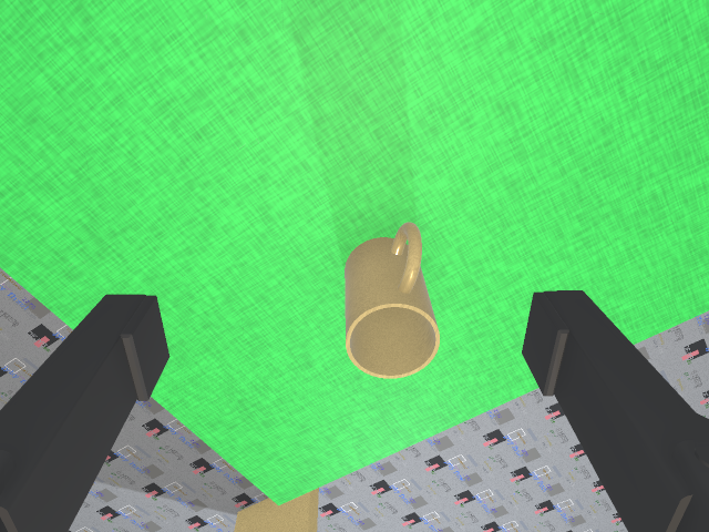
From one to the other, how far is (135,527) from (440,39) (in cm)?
192.6

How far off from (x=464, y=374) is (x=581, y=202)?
0.661 feet

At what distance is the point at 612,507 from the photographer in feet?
5.710

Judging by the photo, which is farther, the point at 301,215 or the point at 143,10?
the point at 301,215

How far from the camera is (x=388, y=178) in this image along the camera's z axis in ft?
1.320

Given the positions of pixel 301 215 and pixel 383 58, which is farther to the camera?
pixel 301 215

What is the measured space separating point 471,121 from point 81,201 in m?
0.317

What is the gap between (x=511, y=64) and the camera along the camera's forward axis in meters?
0.362

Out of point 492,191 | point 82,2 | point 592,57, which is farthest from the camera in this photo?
point 492,191

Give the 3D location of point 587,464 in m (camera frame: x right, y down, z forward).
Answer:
(0.761, 0.649, 1.628)

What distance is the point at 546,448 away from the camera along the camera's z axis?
62.37 inches

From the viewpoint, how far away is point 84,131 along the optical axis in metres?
0.378

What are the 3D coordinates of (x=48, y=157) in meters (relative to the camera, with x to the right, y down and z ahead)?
(-0.238, -0.084, 0.387)

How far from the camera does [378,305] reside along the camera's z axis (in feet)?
1.119

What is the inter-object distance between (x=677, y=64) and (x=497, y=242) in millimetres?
182

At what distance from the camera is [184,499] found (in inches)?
65.53

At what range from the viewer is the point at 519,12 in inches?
13.60
